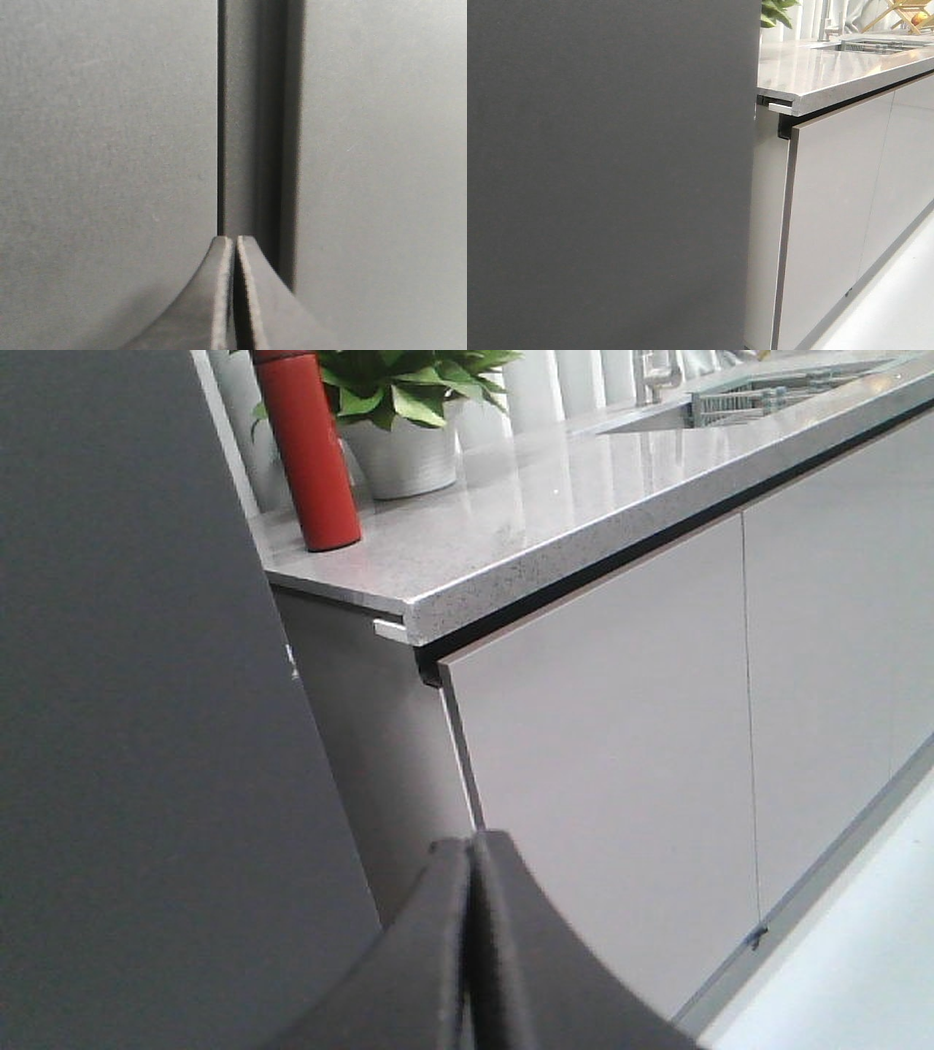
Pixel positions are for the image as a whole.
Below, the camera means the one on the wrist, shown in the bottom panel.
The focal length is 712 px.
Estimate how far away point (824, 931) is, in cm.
132.4
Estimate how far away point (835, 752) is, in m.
1.298
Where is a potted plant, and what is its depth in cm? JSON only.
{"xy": [399, 414], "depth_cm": 100.1}
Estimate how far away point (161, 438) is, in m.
0.405
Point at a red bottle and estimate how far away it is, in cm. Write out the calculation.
Location: (309, 445)
Opposite edges: (280, 453), (338, 438)
Span in pixels = √((338 - 280)² + (453 - 438)²) = 60 px
Physical span ≈ 6.7 cm
Depth = focal length · physical span / span in pixels = 712 · 6.7 / 60 = 79.5 cm
